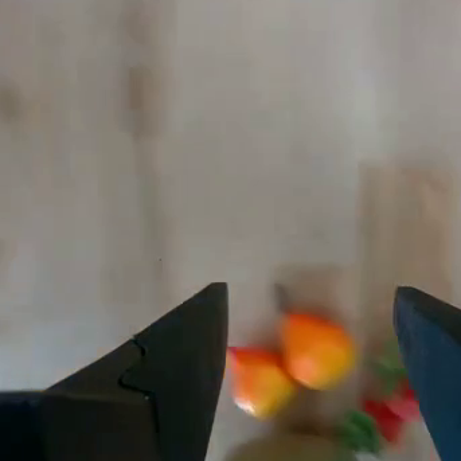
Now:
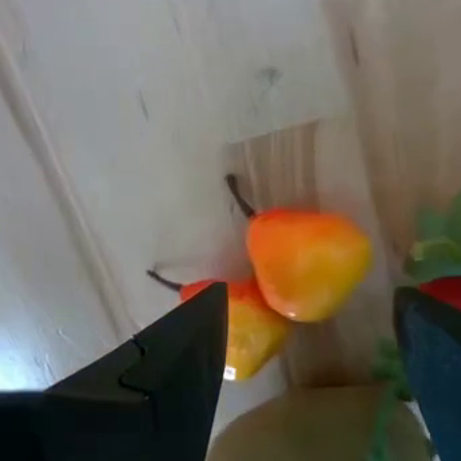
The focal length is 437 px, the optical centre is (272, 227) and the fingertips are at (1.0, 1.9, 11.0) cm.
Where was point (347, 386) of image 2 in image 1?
[321, 436]
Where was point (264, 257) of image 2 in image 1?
[290, 341]
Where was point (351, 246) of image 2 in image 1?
[344, 348]
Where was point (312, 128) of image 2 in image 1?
[334, 269]
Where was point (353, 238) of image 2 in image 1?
[346, 344]
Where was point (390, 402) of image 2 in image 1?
[345, 450]
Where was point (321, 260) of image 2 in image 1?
[325, 352]
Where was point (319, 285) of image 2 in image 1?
[322, 367]
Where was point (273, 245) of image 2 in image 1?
[297, 335]
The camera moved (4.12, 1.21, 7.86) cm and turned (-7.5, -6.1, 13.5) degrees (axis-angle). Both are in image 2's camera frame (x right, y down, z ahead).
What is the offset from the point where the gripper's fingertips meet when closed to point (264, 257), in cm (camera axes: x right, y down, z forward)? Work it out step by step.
In image 1: (290, 341)
Lens distortion: small
Corrected for the turn = (290, 341) rotated by (7.5, 6.1, -13.5) degrees = (355, 270)
Shift in x = 355 - 264 = 91 px
Pixels from centre = 355 - 272 = 83 px
Depth = (focal length · move right - pixels from centre · move ahead) / shift = (437 · 4.12 - 83 · 7.86) / 91 = (1800.44 - 652.38) / 91 = 1148.06 / 91 = 12.6 cm
Right of the camera = (x - centre x) · depth / focal length = (264 - 272) · 12.6 / 437 = -0.2 cm
Down from the camera = (y - centre y) · depth / focal length = (257 - 227) · 12.6 / 437 = 0.9 cm
From the fingertips = (right, down, depth) - fingertips = (-0.2, 0.9, 12.6) - (1.0, 1.9, 11.0) = (-1.2, -1.0, 1.6) cm
Would the fingertips close on that exact spot? no
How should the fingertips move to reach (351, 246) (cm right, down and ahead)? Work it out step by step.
In image 1: (344, 348)
Lens distortion: small
Corrected for the turn = (344, 348) rotated by (7.5, 6.1, -13.5) degrees = (410, 266)
Shift in x = 410 - 351 = 59 px
Pixels from centre = 410 - 272 = 138 px
Depth = (focal length · move right - pixels from centre · move ahead) / shift = (437 · 4.12 - 138 · 7.86) / 59 = (1800.44 - 1084.68) / 59 = 715.76 / 59 = 12.1 cm
Right of the camera = (x - centre x) · depth / focal length = (351 - 272) · 12.1 / 437 = 2.2 cm
Down from the camera = (y - centre y) · depth / focal length = (246 - 227) · 12.1 / 437 = 0.5 cm
From the fingertips = (right, down, depth) - fingertips = (2.2, 0.5, 12.1) - (1.0, 1.9, 11.0) = (1.2, -1.4, 1.1) cm
Would the fingertips close on that exact spot? no
